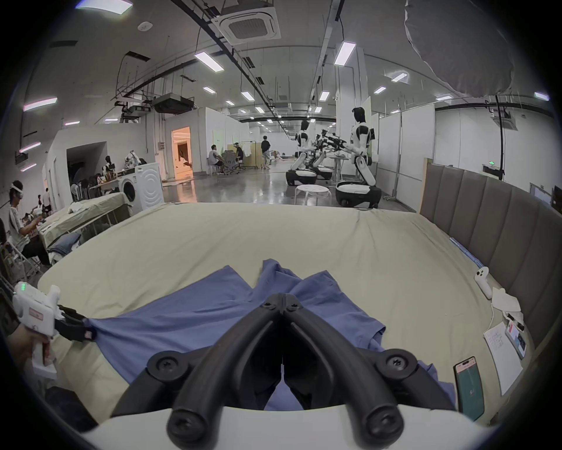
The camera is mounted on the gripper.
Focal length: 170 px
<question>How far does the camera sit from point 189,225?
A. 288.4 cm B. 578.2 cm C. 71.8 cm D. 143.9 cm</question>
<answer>C</answer>
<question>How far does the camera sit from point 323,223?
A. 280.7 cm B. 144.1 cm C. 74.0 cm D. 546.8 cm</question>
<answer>C</answer>
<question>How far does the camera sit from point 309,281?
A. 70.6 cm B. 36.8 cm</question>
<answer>B</answer>
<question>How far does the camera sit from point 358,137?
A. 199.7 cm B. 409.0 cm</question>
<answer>A</answer>
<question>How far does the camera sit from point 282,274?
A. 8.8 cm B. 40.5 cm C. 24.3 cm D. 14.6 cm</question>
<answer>B</answer>
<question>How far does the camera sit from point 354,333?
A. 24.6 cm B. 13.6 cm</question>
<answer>A</answer>
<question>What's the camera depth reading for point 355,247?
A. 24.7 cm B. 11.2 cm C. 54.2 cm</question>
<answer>C</answer>
